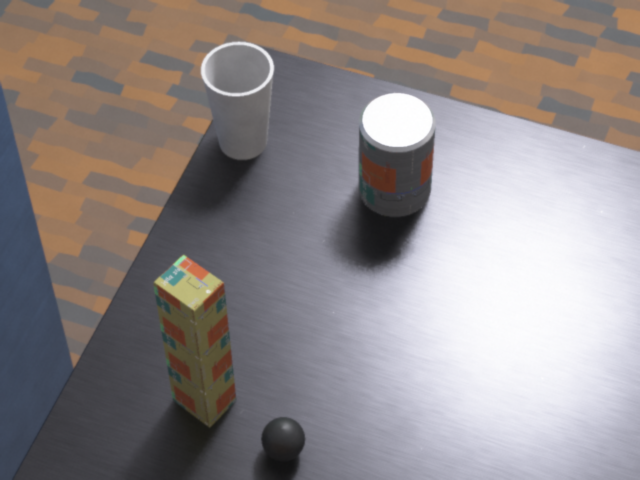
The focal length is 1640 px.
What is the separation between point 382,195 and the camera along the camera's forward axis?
1621 millimetres

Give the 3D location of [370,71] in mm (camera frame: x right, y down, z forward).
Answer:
(92, -306, 2975)

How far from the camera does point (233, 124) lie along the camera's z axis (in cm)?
164.2

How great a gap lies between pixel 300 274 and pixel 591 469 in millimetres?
342

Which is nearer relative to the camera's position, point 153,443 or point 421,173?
point 153,443

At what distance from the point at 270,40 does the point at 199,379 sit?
1.652m

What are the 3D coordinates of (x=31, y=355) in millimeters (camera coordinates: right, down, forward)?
(-424, 170, 2413)

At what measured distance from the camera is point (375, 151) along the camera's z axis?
61.90 inches

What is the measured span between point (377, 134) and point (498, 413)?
0.948 ft

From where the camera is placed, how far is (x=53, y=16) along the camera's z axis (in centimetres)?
306.7

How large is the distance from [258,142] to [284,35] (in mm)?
1379

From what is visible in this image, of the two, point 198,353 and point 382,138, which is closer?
point 198,353

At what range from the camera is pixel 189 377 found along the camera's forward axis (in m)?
1.459

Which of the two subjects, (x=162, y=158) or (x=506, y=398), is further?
(x=162, y=158)

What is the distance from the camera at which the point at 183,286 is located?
136.8 cm

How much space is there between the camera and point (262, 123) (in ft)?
5.439

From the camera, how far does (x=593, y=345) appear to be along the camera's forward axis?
1.556 metres
